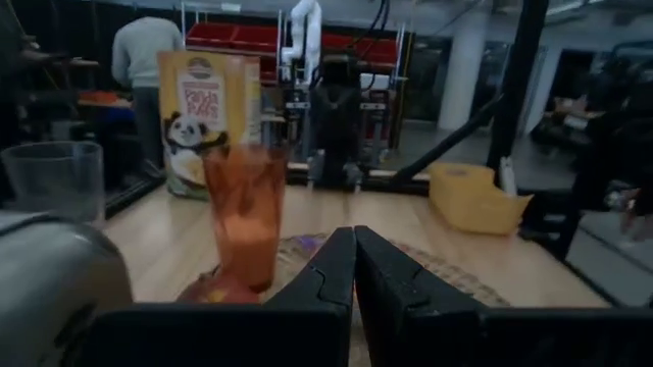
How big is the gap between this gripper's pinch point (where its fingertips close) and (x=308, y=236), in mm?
420

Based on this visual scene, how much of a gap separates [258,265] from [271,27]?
4.218 meters

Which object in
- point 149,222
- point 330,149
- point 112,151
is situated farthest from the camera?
point 112,151

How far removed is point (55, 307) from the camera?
13.1 cm

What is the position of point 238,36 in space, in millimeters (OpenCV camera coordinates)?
(-1115, -1855, 4055)

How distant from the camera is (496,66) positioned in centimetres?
497.4

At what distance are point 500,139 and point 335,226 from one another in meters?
0.434

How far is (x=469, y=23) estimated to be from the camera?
4.828 meters

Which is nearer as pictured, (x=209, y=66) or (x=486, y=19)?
(x=209, y=66)

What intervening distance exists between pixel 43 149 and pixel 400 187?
0.638m

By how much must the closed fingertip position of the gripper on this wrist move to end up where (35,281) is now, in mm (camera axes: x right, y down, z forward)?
(-120, 17, 13)

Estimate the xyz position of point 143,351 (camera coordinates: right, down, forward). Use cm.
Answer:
(-2.0, 1.8, 3.5)

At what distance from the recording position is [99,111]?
3.064 metres

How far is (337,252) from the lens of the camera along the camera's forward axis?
8.3cm

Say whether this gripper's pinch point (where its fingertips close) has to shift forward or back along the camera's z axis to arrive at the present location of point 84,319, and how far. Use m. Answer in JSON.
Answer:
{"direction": "forward", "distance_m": 0.036}

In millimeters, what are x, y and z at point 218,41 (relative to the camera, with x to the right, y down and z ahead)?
(-1364, -1805, 4082)

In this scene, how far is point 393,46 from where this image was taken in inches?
183.74

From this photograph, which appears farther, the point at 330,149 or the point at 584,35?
the point at 584,35

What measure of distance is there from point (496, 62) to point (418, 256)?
5440mm

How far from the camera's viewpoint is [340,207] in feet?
2.172

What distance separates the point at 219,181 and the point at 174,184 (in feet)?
1.146

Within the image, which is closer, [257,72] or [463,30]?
[257,72]

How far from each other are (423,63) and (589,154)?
4.700 metres

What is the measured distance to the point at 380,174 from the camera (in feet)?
2.734

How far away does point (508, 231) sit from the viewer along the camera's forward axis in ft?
1.937

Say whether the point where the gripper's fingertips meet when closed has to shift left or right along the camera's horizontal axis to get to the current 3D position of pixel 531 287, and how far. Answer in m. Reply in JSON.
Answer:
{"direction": "right", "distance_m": 0.265}

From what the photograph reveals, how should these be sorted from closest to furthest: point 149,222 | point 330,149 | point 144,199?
point 149,222, point 144,199, point 330,149
